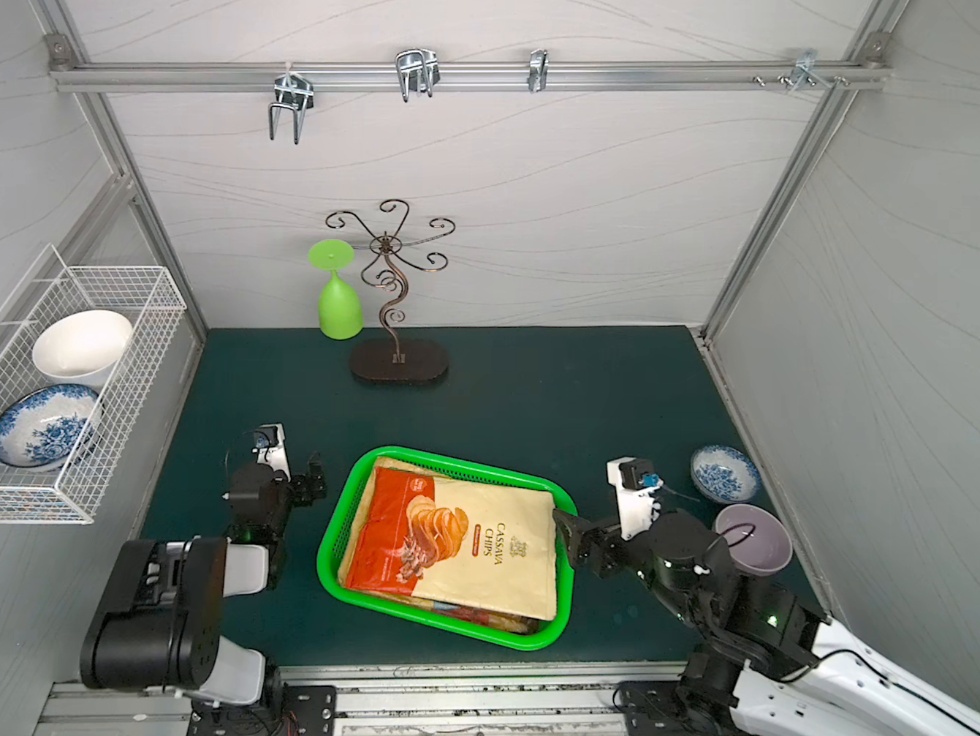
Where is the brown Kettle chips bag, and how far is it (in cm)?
(495, 620), 78.8 cm
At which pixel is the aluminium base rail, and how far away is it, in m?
(483, 725), 0.743 m
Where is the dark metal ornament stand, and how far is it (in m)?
(375, 361), 1.171 m
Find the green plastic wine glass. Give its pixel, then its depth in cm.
(344, 322), 98.8 cm
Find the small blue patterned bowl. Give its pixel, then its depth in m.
(726, 474), 0.993 m
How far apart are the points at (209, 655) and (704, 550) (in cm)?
46.7
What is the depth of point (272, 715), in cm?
67.7
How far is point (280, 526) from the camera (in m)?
0.775
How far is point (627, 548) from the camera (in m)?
0.634
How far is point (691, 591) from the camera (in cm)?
54.6
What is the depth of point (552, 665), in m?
0.816
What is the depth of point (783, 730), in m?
0.597
